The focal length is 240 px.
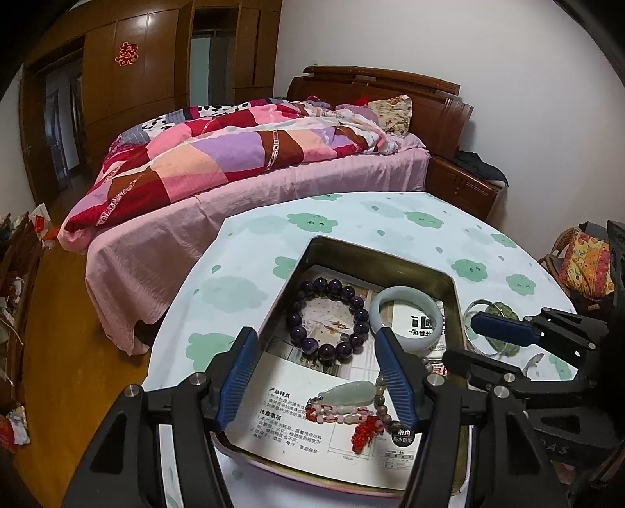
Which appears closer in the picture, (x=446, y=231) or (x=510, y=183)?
(x=446, y=231)

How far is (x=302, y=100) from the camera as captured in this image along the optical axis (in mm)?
2116

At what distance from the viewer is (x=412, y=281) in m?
0.230

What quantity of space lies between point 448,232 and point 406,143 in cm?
135.0

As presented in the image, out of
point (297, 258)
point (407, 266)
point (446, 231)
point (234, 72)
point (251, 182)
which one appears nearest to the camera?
point (407, 266)

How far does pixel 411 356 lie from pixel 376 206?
32.1 cm

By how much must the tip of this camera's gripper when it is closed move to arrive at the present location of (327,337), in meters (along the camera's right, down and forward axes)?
(0.011, 0.023, 0.067)

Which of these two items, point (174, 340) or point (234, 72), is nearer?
point (174, 340)

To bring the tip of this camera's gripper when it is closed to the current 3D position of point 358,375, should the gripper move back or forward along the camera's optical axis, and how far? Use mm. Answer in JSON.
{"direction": "forward", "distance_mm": 43}

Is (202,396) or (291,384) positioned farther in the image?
(291,384)

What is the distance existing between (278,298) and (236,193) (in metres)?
0.660

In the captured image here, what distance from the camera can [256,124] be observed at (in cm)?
95.6

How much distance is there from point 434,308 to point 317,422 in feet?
0.491

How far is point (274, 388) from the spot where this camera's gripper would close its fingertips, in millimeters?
63

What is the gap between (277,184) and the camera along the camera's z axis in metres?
0.806

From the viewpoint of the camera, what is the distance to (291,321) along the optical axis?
193mm

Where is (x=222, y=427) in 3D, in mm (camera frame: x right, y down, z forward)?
(-30, 51, 62)

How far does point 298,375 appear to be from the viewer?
16.7 cm

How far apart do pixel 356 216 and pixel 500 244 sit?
279mm

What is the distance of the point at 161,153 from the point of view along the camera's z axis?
2.288 ft

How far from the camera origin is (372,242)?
30.6cm

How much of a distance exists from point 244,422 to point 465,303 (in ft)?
0.850

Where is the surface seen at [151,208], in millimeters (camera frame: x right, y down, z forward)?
(-482, -179, 574)

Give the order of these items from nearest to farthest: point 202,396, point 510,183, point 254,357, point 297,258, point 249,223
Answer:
point 202,396, point 254,357, point 297,258, point 249,223, point 510,183

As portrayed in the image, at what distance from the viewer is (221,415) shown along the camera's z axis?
2.48 inches

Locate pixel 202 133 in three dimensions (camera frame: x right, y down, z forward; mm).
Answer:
(-464, -559, 800)

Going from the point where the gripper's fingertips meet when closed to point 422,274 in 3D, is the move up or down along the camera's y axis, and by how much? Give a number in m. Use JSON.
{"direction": "up", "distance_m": 0.029}
